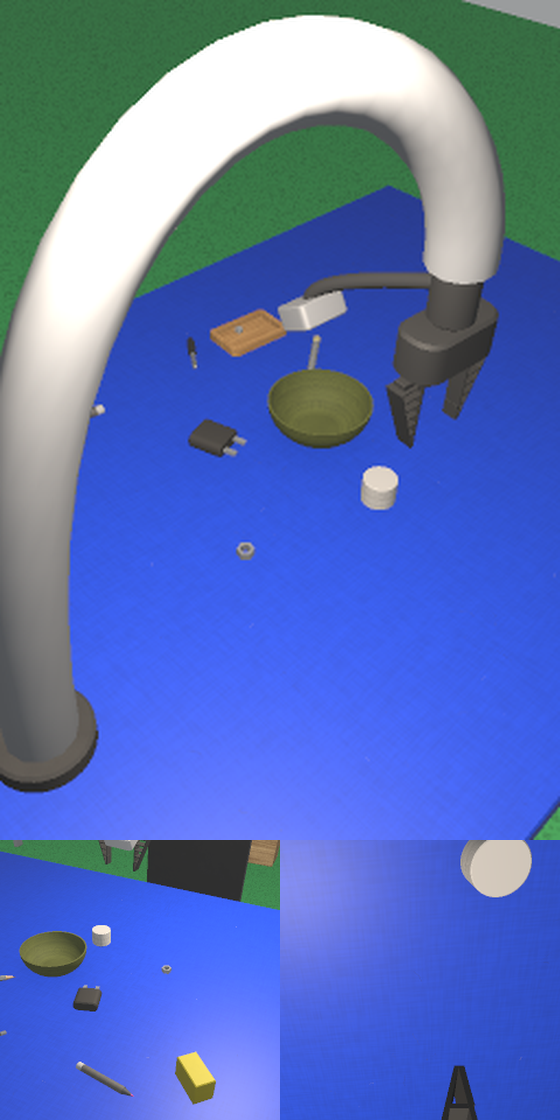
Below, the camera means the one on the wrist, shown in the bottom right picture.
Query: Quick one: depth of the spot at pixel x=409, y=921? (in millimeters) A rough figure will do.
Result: The camera sees the spot at pixel x=409, y=921 at a depth of 251 mm.
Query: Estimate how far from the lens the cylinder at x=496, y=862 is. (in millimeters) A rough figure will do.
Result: The cylinder at x=496, y=862 has a depth from the camera of 206 mm.
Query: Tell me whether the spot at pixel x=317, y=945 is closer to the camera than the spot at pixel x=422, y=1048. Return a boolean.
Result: true
